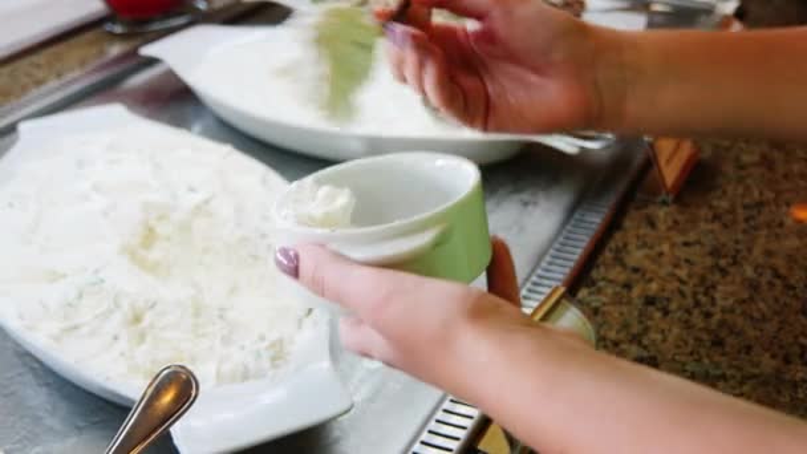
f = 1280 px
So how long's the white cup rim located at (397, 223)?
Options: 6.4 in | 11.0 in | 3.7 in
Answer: 3.7 in
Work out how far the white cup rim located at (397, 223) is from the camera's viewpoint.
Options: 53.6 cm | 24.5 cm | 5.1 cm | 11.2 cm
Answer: 53.6 cm
